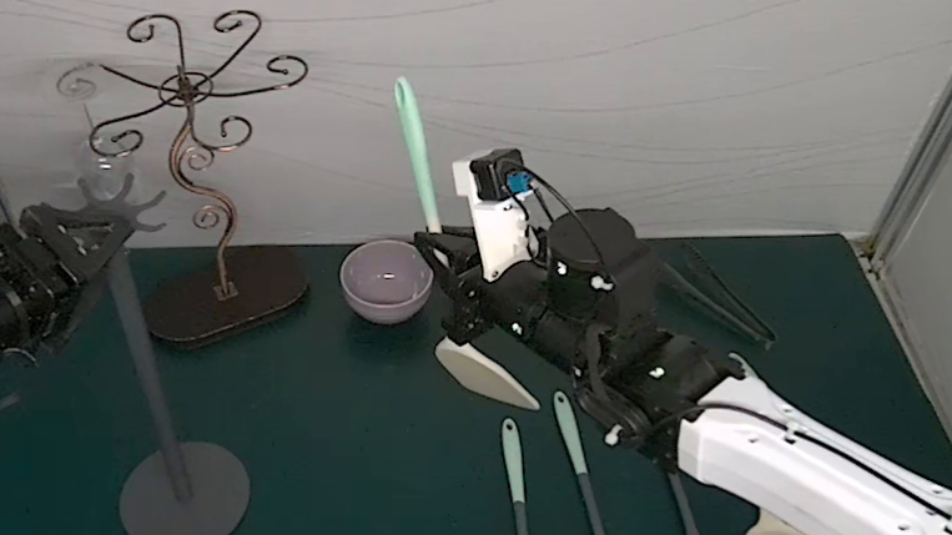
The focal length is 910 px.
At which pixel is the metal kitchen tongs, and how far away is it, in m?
(766, 336), 1.143 m
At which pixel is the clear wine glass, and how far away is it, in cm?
(79, 81), 93.7 cm
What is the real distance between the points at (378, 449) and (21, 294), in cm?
50.3
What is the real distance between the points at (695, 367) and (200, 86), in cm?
60.0
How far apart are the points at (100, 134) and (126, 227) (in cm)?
25.9
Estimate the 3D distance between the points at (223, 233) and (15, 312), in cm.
49.7
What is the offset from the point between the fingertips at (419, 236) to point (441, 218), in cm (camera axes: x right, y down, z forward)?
1.7, -1.3, -1.7
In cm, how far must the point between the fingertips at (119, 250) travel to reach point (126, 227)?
3.9
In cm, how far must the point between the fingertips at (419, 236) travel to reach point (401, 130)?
9.4
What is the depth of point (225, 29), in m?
0.99
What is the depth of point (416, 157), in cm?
72.3
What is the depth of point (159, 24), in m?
1.01
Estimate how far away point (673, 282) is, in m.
1.19
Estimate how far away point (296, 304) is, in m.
1.14
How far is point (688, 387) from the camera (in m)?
0.59
